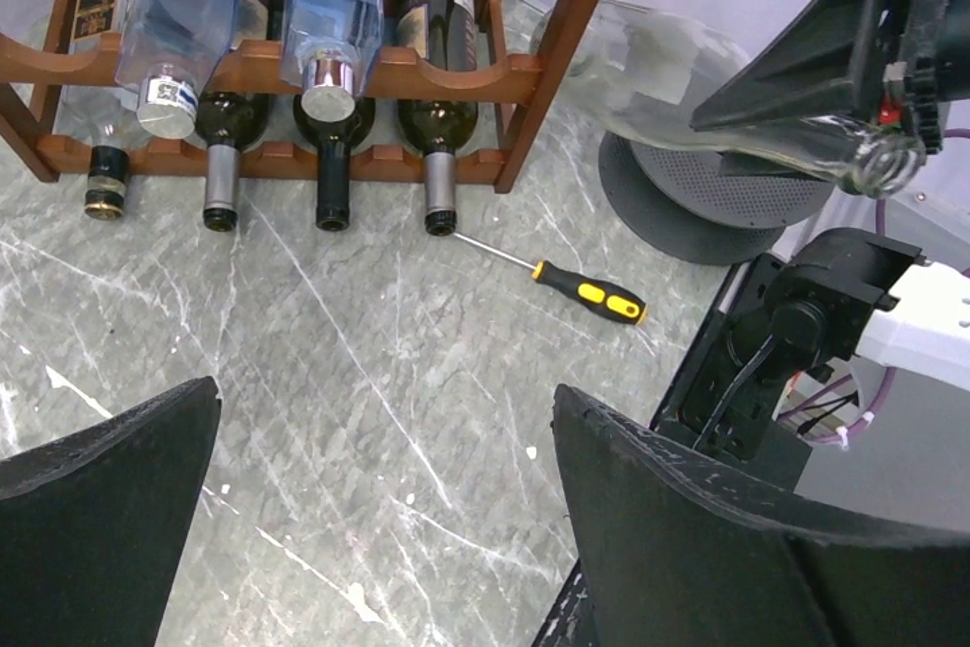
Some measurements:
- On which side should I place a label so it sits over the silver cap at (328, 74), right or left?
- left
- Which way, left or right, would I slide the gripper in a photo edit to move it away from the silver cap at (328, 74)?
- right
